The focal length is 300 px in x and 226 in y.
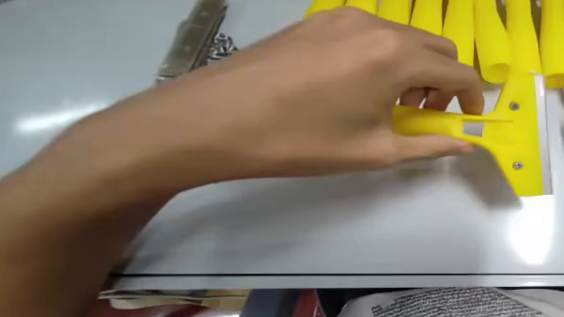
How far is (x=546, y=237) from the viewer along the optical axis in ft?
0.513

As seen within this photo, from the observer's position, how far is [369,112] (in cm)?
12.1

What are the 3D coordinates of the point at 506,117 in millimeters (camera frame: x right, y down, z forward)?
(113, -35, 146)

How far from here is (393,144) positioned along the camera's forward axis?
0.135 m

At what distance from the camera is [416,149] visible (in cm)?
14.0

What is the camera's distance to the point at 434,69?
11.6 cm

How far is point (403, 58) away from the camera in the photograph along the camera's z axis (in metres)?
0.109

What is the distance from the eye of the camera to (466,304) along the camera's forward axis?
0.309 m

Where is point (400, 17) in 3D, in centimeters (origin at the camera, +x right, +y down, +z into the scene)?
(8.6, -16.1, 26.3)

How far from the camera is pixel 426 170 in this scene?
8.28 inches

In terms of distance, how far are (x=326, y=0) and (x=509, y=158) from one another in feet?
0.818

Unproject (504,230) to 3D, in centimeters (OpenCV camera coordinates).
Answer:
(13.4, 6.6, 17.1)

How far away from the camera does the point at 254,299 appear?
1.347 feet
